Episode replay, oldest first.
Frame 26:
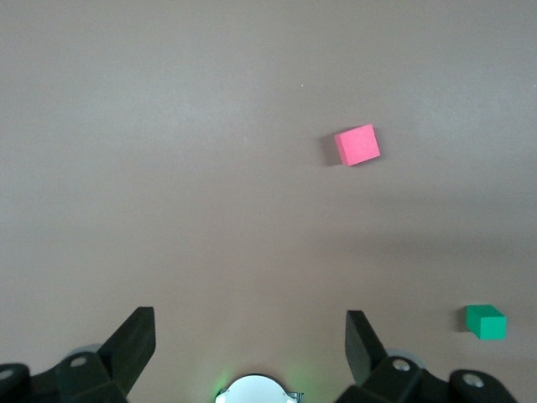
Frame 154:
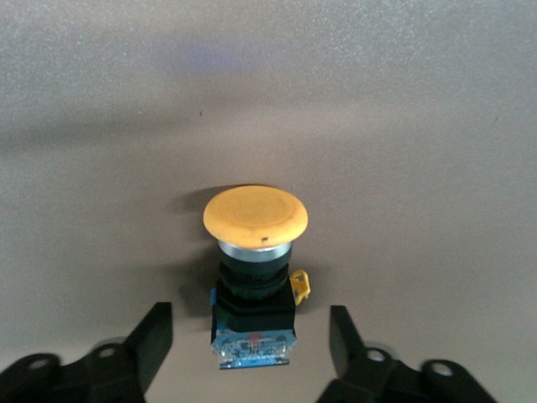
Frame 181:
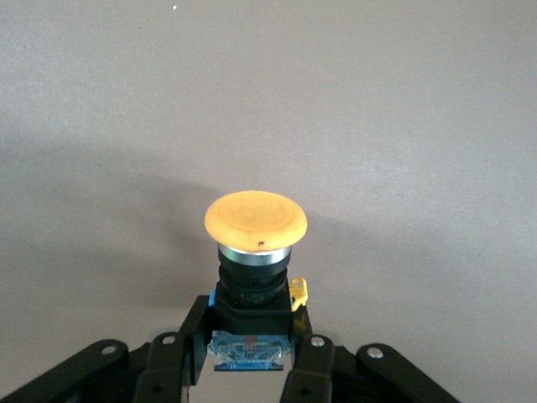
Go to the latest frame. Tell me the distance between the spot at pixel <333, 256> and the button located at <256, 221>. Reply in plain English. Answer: A straight line from the spot at pixel <333, 256> to the button located at <256, 221> would be 11.7 centimeters long.
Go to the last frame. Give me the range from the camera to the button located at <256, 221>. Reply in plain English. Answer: From where the picture was taken, the button located at <256, 221> is about 12.3 centimeters away.
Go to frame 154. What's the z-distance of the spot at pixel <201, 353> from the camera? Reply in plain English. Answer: The depth at the spot at pixel <201, 353> is 17.7 centimeters.
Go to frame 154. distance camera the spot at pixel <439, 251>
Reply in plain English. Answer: The camera is separated from the spot at pixel <439, 251> by 16.4 centimeters.
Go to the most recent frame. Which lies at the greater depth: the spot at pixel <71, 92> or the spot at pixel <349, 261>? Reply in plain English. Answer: Depth comparison of the spot at pixel <71, 92> and the spot at pixel <349, 261>: the farther is the spot at pixel <349, 261>.
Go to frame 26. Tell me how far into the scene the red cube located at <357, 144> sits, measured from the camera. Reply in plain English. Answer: Seen from the camera, the red cube located at <357, 144> lies at a depth of 58.2 centimeters.
